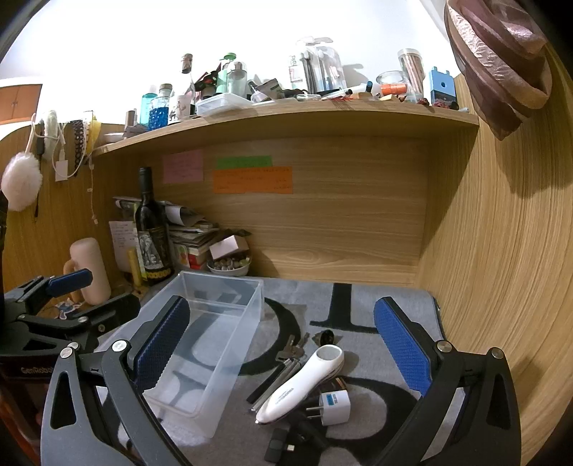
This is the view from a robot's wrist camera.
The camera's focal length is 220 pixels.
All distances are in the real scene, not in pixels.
So how far is the spot at pixel [316, 329] from the spot at pixel [218, 319]?
175 mm

what depth is the spot at pixel [268, 356] at
295 mm

Which sits closer to the camera, the spot at pixel [125, 137] or the spot at pixel [418, 209], in this frame?
the spot at pixel [125, 137]

700 mm — is the spot at pixel [218, 319] closer than that to the camera?
yes

Estimate the distance from the camera to the spot at pixel [316, 329].
352 mm

Estimate, in the real 3D scene, the distance from the spot at pixel [268, 356] to the spot at pixel [125, 137].
512 mm

camera to the spot at pixel [324, 336] distance pls
310 mm

dist the spot at pixel [324, 336] to the spot at pixel [368, 139]?
401 mm

